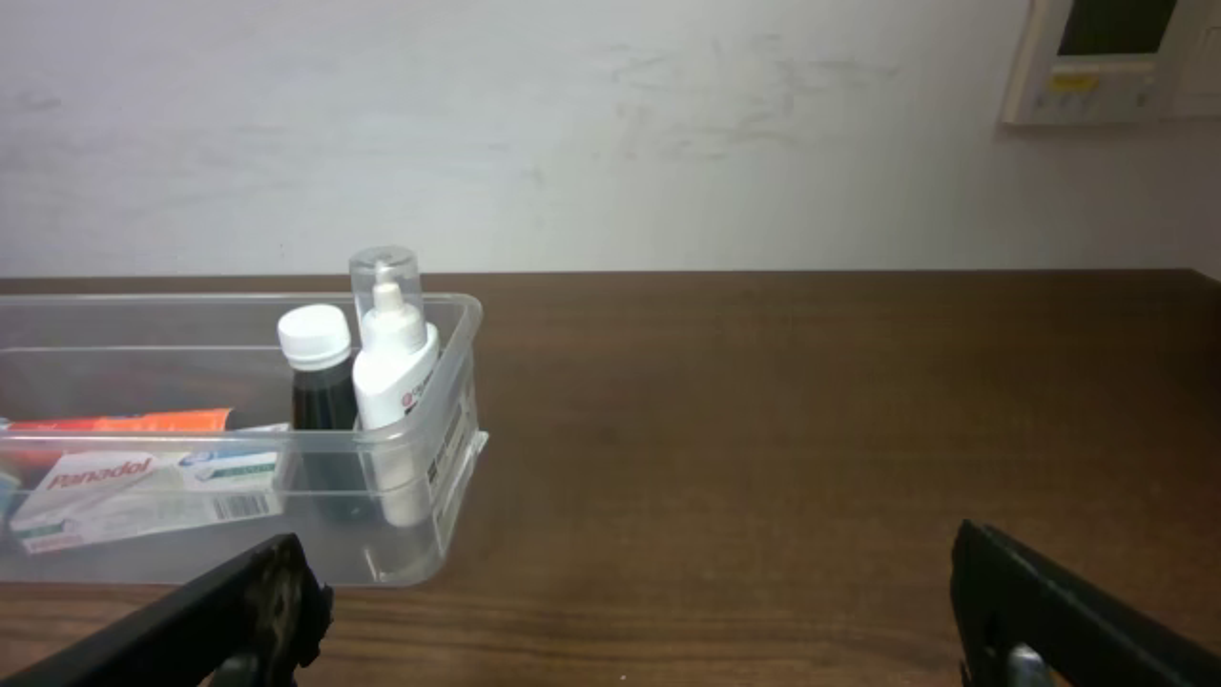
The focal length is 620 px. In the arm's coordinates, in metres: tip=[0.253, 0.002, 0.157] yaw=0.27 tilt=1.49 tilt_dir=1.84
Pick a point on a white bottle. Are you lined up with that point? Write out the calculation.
White bottle: at (395, 359)
Spot straight below the gripper: below the image
Offset right in the image ~ -0.101 m
Offset up in the image ~ 0.184 m
Image right, in the arm's axes = (cos(yaw), sin(yaw)) = (cos(0.27), sin(0.27)) = (0.964, 0.267)
Image up, in the arm's axes = (-sin(yaw), cos(yaw)) = (-0.267, 0.964)
Move = offset right * image right + offset up * image up = -0.101 * (0.964, 0.267) + 0.184 * (-0.267, 0.964) = (-0.146, 0.150) m
Goal = tip + move = (0.253, 0.002) + (-0.146, 0.150) = (0.107, 0.152) m
Distance to move = sqrt((-0.146)**2 + 0.150**2) = 0.209 m
Lined up (within 0.02 m)? 0.209 >= 0.02, so no
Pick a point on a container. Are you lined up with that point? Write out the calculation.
Container: at (103, 353)
Spot straight below the gripper: below the image
Offset right in the image ~ -0.312 m
Offset up in the image ~ 0.259 m
Image right, in the arm's axes = (cos(yaw), sin(yaw)) = (cos(0.27), sin(0.27)) = (0.964, 0.267)
Image up, in the arm's axes = (-sin(yaw), cos(yaw)) = (-0.267, 0.964)
Move = offset right * image right + offset up * image up = -0.312 * (0.964, 0.267) + 0.259 * (-0.267, 0.964) = (-0.370, 0.166) m
Goal = tip + move = (0.253, 0.002) + (-0.370, 0.166) = (-0.117, 0.168) m
Distance to move = sqrt((-0.370)**2 + 0.166**2) = 0.406 m
Lined up (within 0.02 m)? 0.406 >= 0.02, so no
